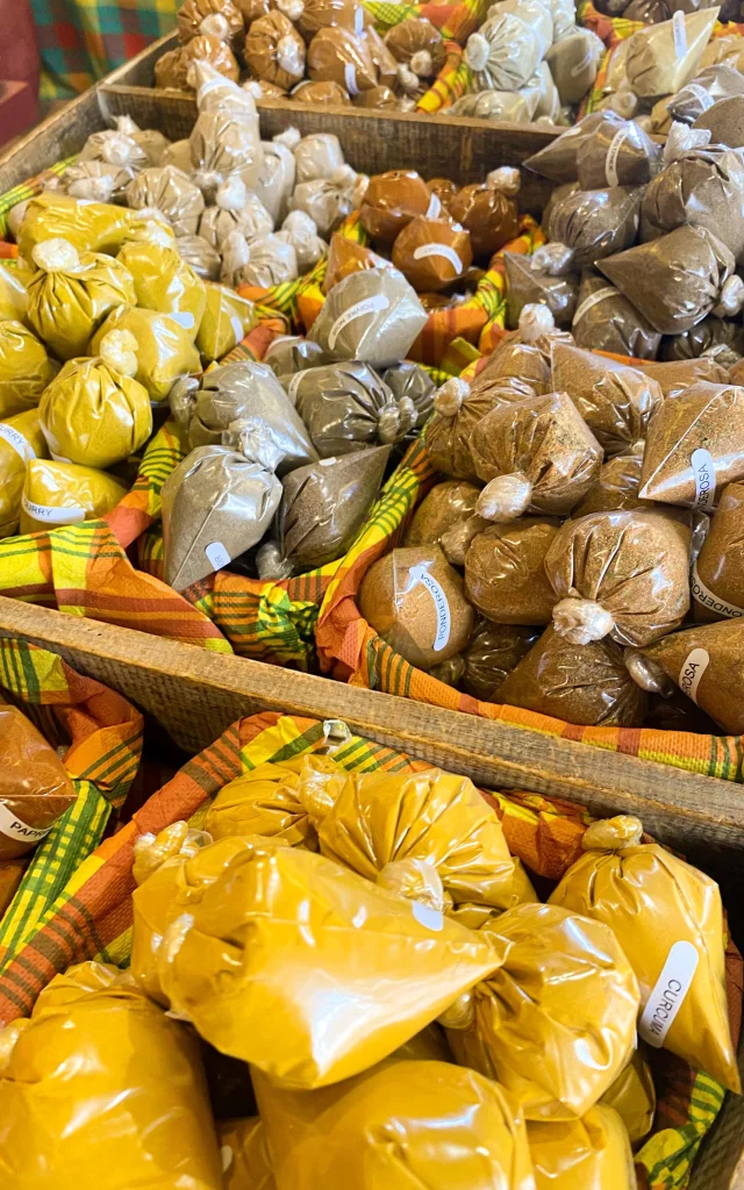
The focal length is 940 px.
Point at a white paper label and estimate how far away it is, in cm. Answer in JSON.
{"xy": [667, 993], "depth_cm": 37.2}
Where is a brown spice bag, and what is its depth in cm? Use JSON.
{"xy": [577, 683], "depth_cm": 50.2}
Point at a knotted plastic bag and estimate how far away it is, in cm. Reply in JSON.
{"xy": [313, 967], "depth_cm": 29.8}
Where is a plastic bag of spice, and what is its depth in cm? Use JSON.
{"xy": [659, 939], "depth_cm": 37.5}
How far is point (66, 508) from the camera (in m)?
0.612
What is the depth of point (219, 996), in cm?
29.8
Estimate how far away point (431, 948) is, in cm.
31.5
